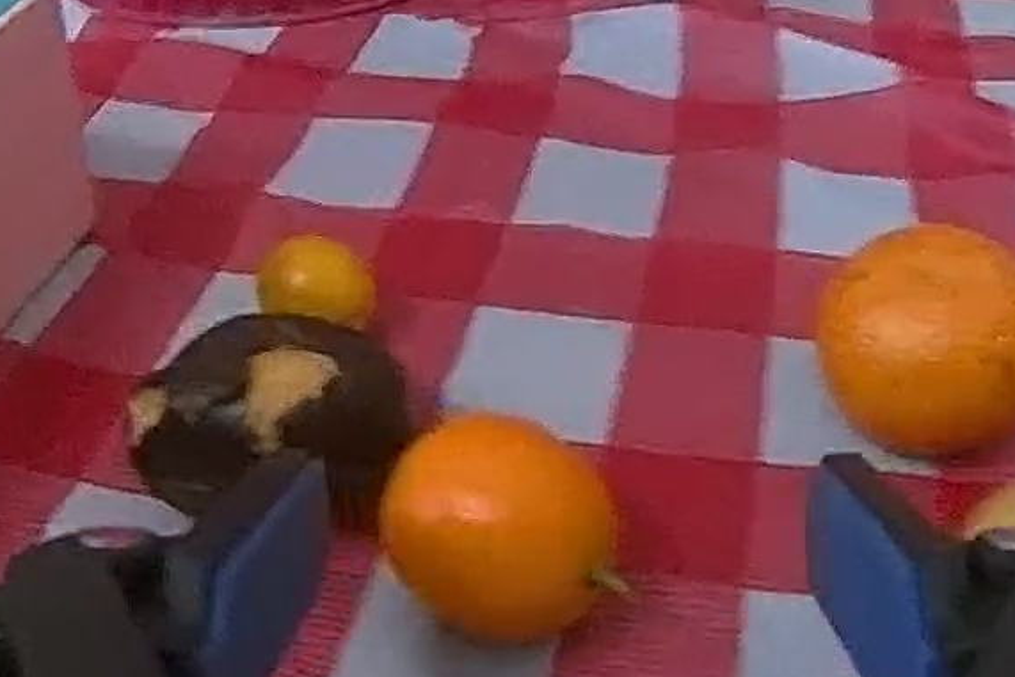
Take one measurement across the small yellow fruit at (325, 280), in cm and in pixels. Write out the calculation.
Real size ≈ 2.2 cm
Edges: (259, 269), (374, 289)
Apparent size = √((374 − 259)² + (289 − 269)²) = 117 px
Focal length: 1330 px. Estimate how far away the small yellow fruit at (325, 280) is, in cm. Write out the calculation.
Depth = focal length × real size ÷ apparent size = 1330 × 2.2 ÷ 117 = 25.0 cm
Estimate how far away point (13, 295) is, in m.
0.242
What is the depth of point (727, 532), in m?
0.203
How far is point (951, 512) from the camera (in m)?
0.204
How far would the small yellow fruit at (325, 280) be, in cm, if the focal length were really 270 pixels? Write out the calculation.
Depth = focal length × real size ÷ apparent size = 270 × 2.2 ÷ 117 = 5.1 cm
